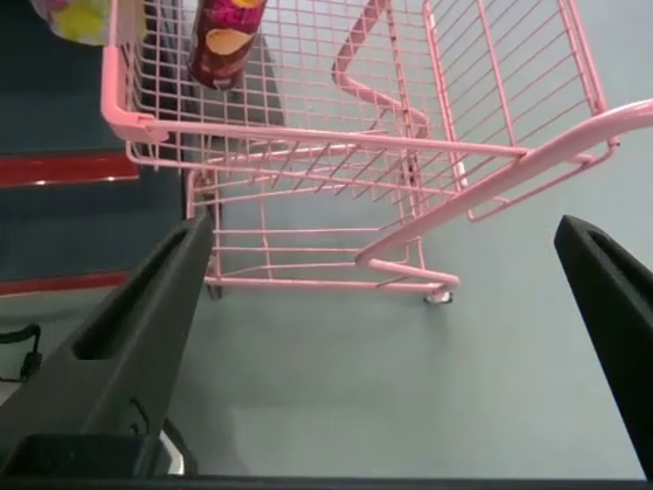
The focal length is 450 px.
> the camera and the spot at x=463, y=325 more than 200 cm apart? Answer yes or no.
no
> the camera and the spot at x=604, y=188 more than 250 cm apart? Answer yes or no.
no
> the camera and the spot at x=544, y=211 more than 90 cm apart? Answer yes or no.
yes
> the camera and the spot at x=427, y=303 more than 300 cm apart? Answer yes or no.
no
> the camera and the spot at x=446, y=405 more than 200 cm apart? Answer yes or no.
no
> the camera and the spot at x=215, y=185 more than 62 cm apart? Answer yes or no.
yes
> Determine whether the spot at x=69, y=67 is positioned at a distance of less than 100 cm from the camera. Answer yes or no.
yes
> dist the spot at x=463, y=325 to the spot at x=215, y=185 (cm)?
68.8
